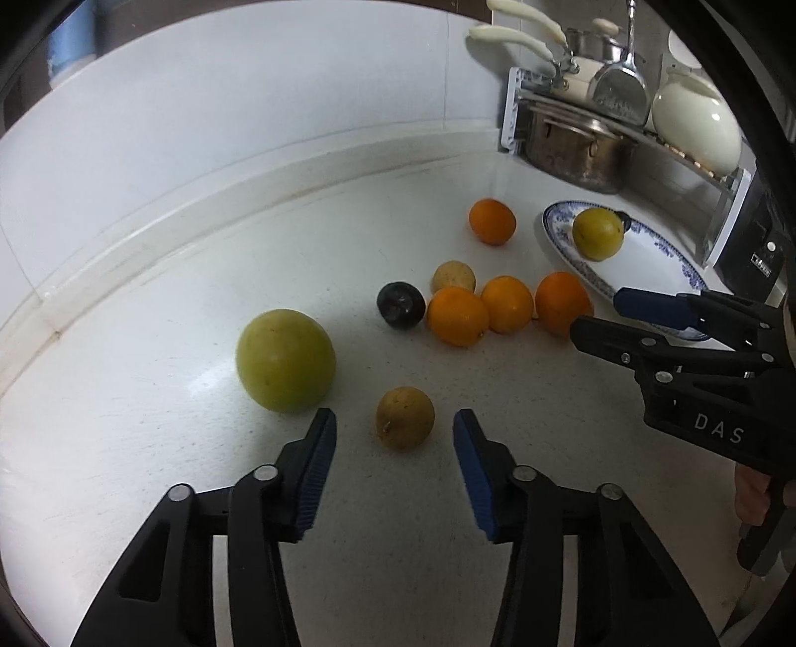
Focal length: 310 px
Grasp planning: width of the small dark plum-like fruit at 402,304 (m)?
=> 0.025 metres
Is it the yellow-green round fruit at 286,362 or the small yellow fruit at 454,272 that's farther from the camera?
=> The small yellow fruit
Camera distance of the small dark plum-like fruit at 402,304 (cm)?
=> 16.5 centimetres
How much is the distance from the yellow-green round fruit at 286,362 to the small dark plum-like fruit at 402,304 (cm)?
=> 7.2 centimetres
